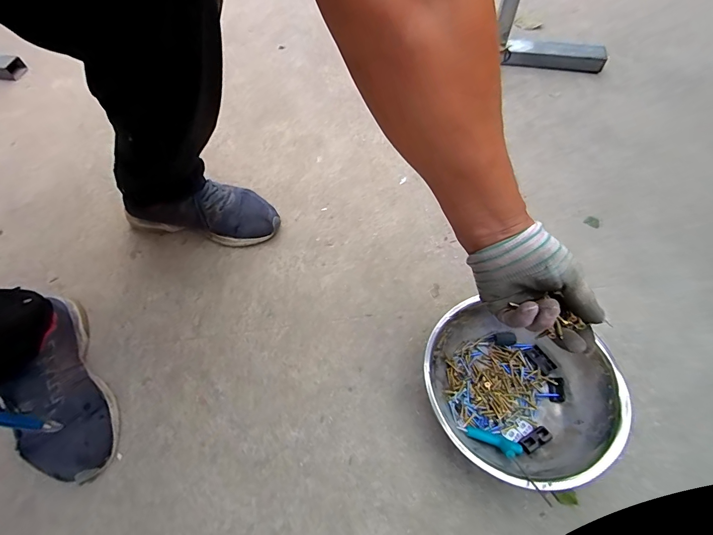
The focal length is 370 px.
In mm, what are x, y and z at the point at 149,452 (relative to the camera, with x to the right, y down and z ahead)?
(-279, 249, 496)

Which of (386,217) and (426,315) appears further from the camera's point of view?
(386,217)

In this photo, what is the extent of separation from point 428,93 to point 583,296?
0.837 feet

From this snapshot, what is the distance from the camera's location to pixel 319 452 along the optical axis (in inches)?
19.33

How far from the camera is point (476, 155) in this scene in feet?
0.929

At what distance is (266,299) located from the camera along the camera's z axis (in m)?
0.614

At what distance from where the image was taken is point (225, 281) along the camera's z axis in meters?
0.635

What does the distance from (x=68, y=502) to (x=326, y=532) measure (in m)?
0.328

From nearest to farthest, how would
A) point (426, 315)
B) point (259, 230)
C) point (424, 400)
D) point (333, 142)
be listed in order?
point (424, 400), point (426, 315), point (259, 230), point (333, 142)

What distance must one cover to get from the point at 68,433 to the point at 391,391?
0.424 metres

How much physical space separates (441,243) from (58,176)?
0.815 metres

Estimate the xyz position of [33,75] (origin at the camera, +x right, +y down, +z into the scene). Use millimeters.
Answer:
(-913, -541, 1041)

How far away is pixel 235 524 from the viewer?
17.92 inches

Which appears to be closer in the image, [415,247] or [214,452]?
[214,452]

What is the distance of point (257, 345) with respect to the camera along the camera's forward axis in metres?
0.574

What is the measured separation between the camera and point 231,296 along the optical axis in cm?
61.9

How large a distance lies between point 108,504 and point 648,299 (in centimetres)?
85.0

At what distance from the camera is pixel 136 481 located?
480 mm

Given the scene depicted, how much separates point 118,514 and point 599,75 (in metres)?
1.257

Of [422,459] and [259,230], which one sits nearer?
[422,459]

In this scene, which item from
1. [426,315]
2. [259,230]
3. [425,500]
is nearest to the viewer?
[425,500]

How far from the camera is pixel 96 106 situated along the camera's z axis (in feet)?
2.783

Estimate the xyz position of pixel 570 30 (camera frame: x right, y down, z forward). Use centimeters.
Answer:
(67.8, -75.2, 116.9)
